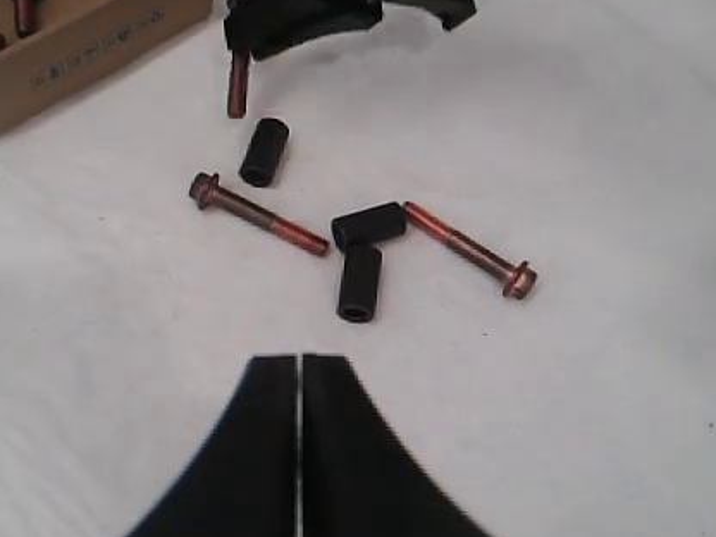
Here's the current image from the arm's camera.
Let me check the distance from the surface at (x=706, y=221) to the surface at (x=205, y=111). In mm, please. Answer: 267
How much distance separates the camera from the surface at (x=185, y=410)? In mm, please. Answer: 370
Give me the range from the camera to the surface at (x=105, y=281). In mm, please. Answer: 391
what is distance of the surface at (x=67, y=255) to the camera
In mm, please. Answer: 394
